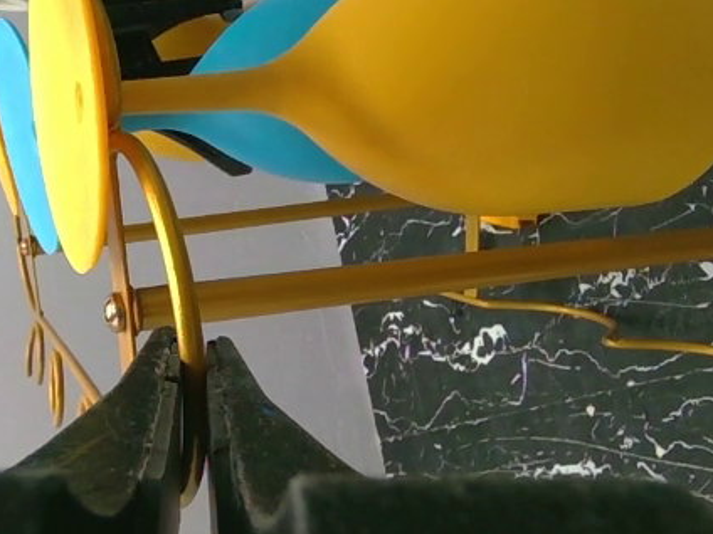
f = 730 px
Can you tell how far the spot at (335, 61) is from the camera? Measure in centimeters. 17.4 centimeters.
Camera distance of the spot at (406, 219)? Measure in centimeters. 65.1 centimeters.
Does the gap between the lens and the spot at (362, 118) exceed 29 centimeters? No.
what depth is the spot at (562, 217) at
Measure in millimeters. 502 millimeters.
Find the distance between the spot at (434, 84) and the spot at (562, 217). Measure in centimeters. 34.2 centimeters.
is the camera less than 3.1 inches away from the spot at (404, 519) Yes.
